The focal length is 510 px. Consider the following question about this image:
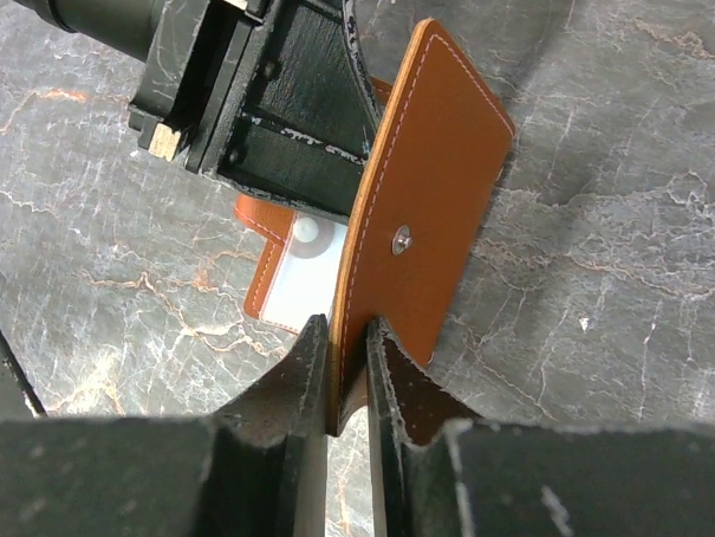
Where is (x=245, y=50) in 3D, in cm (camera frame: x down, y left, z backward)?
(-6.2, 3.2, -14.5)

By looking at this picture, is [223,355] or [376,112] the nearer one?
[376,112]

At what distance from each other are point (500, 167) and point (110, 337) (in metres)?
0.233

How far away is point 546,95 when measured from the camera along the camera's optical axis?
191 mm

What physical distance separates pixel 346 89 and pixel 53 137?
29.2cm

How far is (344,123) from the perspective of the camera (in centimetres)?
16.9

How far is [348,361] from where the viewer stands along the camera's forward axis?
0.408 ft

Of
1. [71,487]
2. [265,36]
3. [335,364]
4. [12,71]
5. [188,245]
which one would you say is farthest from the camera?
[12,71]

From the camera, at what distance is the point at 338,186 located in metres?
0.180

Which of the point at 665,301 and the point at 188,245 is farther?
the point at 188,245

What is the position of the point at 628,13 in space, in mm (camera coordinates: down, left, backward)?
(-91, -97, -182)

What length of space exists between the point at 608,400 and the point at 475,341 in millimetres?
47

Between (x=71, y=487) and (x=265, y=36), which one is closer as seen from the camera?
(x=71, y=487)

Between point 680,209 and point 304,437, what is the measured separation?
152mm

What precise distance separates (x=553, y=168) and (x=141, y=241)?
22.4cm

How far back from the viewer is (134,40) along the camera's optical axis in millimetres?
150

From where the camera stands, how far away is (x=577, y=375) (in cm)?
17.0

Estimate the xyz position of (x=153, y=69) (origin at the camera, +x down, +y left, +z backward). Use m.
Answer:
(-0.054, 0.055, -0.136)

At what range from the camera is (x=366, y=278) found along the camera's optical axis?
129 mm

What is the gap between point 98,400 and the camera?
0.286 meters

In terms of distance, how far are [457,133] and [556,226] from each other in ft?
0.189

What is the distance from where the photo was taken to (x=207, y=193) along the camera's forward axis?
0.272 m

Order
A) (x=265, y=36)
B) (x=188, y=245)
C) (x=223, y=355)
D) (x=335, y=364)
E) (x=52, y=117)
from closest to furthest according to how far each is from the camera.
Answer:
1. (x=335, y=364)
2. (x=265, y=36)
3. (x=223, y=355)
4. (x=188, y=245)
5. (x=52, y=117)
